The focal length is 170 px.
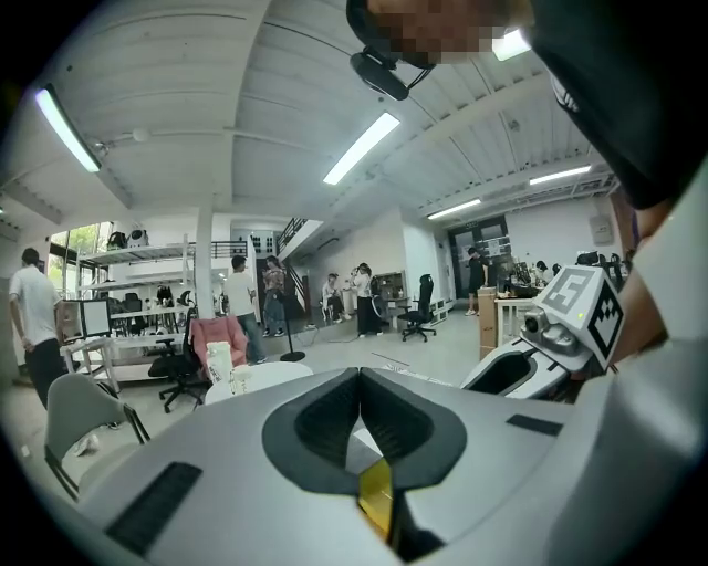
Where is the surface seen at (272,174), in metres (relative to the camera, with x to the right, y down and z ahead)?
(-1.280, -1.683, 2.120)

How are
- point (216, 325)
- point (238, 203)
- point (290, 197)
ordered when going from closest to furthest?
point (216, 325), point (238, 203), point (290, 197)

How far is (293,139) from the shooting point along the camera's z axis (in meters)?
1.58

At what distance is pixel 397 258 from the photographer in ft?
12.23

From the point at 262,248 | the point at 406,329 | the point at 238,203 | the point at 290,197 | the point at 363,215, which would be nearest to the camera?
the point at 238,203

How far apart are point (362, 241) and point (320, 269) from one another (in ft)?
6.42

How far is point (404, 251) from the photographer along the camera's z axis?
3.59 m

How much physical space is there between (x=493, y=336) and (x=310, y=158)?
3.20 m

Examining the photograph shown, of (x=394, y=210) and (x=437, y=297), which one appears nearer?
(x=394, y=210)

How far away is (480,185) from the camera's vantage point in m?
2.67

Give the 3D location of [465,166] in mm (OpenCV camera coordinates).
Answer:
(1824, -1999, 2187)

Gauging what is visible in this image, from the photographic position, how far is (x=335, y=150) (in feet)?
6.17

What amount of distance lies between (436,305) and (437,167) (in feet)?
9.38

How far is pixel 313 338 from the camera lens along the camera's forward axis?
3.25 metres

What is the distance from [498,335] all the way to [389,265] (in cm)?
271.9

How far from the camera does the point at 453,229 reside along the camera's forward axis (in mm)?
4838

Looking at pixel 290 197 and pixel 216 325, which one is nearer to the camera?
pixel 216 325

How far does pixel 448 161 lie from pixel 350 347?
11.812 feet

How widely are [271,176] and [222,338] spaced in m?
2.45

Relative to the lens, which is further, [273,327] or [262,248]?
[262,248]

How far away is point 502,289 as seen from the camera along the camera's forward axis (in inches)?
59.79

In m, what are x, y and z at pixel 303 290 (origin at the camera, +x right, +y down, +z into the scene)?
(-1.684, 0.181, 5.155)

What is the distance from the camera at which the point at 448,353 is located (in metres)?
2.20
